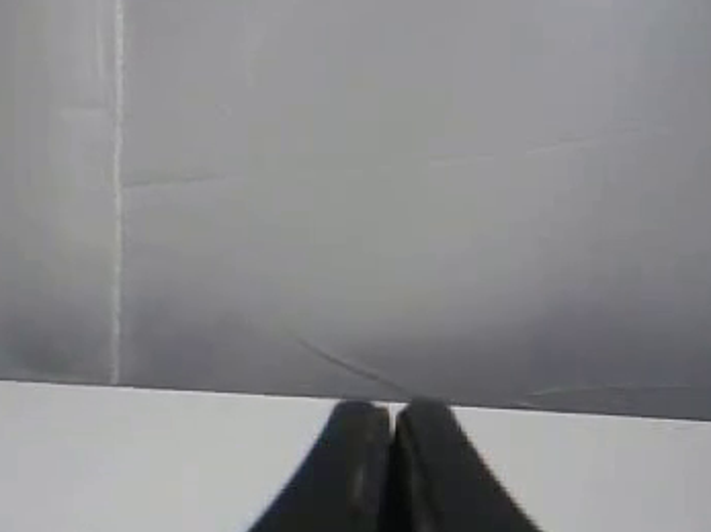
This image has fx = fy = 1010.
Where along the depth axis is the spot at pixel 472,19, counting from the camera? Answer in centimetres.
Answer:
77.6cm
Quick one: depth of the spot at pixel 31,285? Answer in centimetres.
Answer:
89.5cm
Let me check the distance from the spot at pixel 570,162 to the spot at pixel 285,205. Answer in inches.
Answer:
9.2in
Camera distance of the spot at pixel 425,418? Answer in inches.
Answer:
4.4in
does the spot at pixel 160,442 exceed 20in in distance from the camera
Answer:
yes
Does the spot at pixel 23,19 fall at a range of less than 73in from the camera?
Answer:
yes
